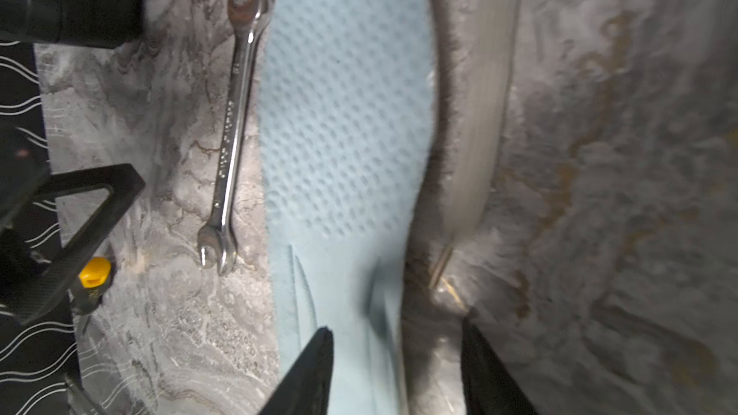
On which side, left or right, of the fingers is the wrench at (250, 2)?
Easy: left.
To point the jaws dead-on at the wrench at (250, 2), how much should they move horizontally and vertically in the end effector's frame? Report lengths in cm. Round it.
Move the gripper 7 cm to the left and 10 cm up.
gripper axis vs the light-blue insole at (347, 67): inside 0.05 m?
nope
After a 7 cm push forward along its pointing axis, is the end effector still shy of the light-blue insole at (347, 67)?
nope
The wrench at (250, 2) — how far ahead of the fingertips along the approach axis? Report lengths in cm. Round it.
Something like 9 cm.
